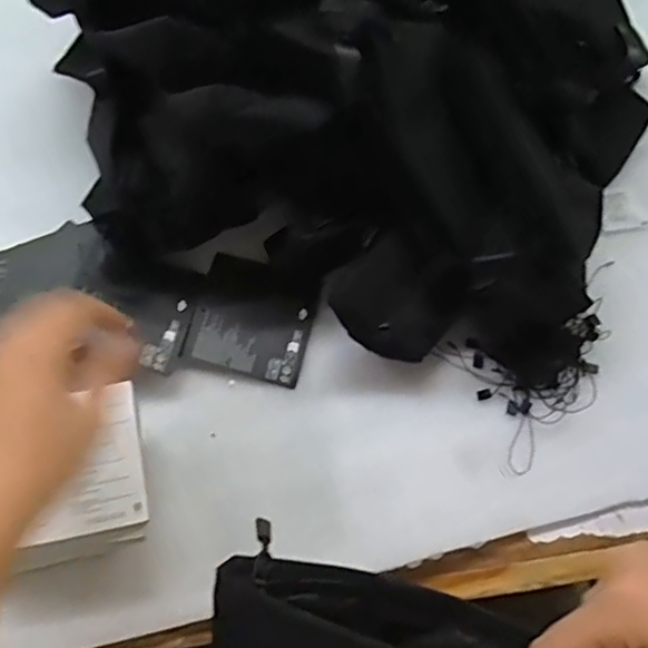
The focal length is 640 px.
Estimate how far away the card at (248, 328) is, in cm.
48.9
